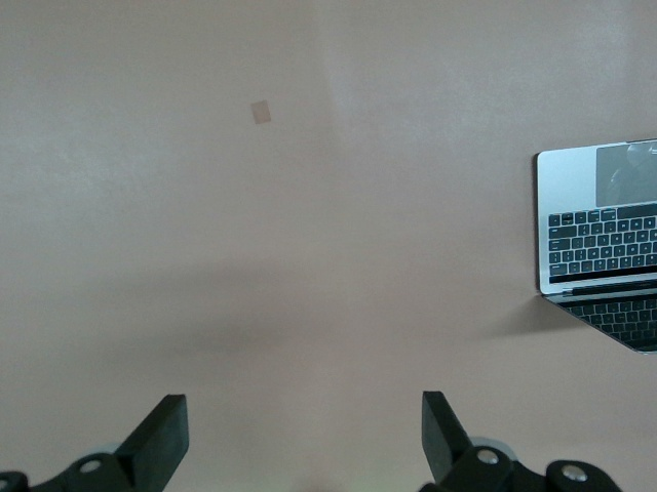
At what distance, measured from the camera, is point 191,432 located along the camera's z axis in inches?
25.48

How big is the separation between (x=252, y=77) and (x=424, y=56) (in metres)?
0.238

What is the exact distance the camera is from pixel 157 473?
0.125 metres

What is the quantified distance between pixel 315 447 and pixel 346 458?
0.054m

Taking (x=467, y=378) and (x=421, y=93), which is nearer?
(x=421, y=93)

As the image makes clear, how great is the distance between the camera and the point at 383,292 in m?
0.600

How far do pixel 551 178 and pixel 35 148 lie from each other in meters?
0.742

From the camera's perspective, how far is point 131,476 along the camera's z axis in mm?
111

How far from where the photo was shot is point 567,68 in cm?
53.9

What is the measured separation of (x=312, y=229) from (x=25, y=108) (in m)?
0.442

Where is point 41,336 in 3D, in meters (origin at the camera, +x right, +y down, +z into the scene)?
(-0.458, 0.136, 0.622)

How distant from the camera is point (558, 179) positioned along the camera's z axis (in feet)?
1.838

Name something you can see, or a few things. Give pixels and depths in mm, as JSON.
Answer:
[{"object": "laptop", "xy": [601, 241], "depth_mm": 575}]

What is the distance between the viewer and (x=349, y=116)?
21.88 inches

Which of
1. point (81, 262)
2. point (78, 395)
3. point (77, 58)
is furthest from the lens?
point (78, 395)

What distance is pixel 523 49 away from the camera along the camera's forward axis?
53.6 cm

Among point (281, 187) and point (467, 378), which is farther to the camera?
point (467, 378)

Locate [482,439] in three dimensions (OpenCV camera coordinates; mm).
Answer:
(242, 303, 632)
